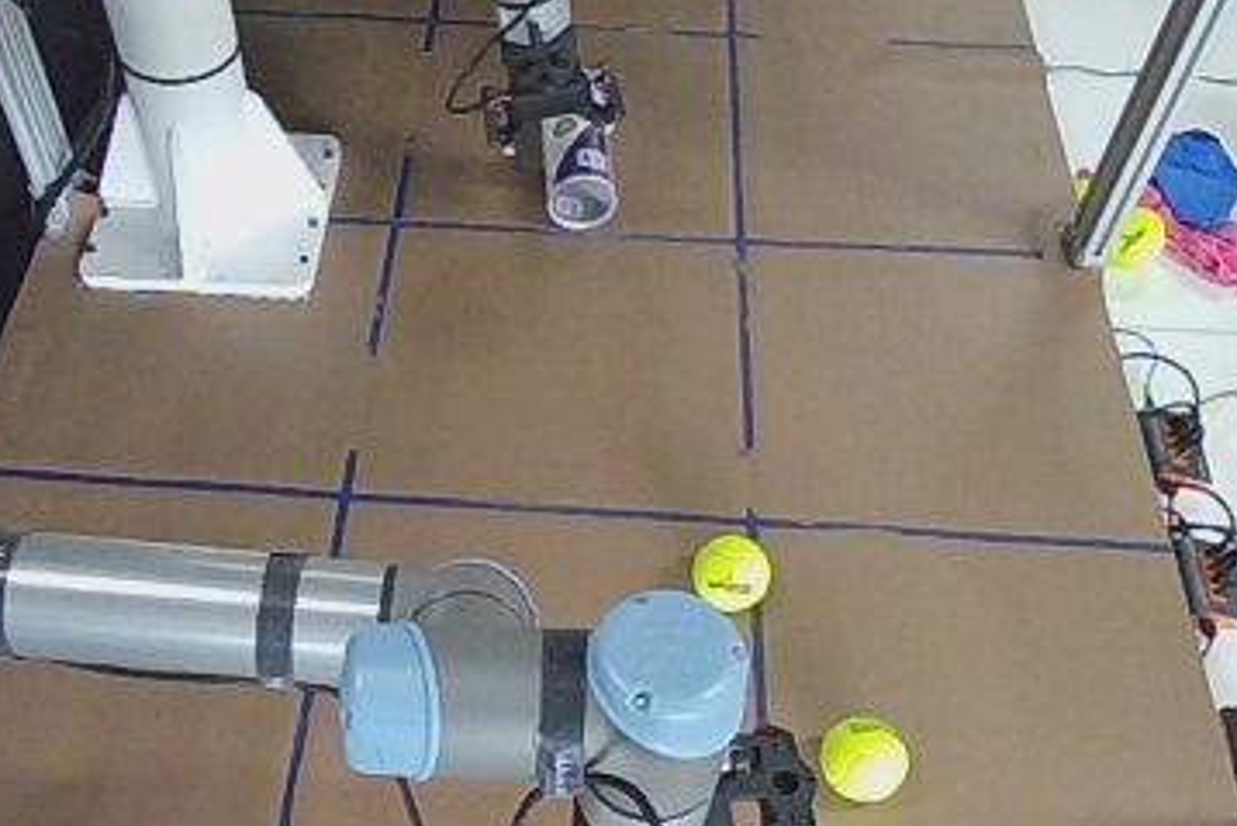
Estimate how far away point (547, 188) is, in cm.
148.6
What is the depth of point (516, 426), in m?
1.30
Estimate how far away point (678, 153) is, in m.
1.56
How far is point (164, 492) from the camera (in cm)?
125.8
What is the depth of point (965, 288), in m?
1.42
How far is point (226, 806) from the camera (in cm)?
106.7
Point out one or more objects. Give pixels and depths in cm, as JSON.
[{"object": "pink toy", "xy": [1224, 254], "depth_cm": 157.8}, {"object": "orange black power strip", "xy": [1173, 437], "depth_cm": 138.3}, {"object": "blue cloth ball", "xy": [1197, 174], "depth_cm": 167.0}, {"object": "aluminium frame post", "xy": [1204, 15], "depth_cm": 117.8}, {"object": "yellow tennis ball on desk", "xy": [1138, 243], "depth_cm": 155.3}]
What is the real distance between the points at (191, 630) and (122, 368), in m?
0.71
